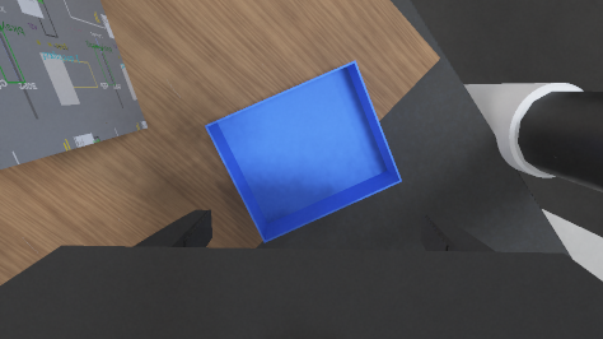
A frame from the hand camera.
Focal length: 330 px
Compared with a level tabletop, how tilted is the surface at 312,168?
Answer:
Approx. 0 degrees.
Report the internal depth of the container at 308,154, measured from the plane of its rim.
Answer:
Approx. 3.5 cm.
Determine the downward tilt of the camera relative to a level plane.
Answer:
Approx. 76 degrees.
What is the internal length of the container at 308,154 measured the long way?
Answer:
Approx. 12.4 cm.
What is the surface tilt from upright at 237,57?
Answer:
Approx. 90 degrees.
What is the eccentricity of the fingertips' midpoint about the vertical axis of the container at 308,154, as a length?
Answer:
Approx. 1.6 cm.
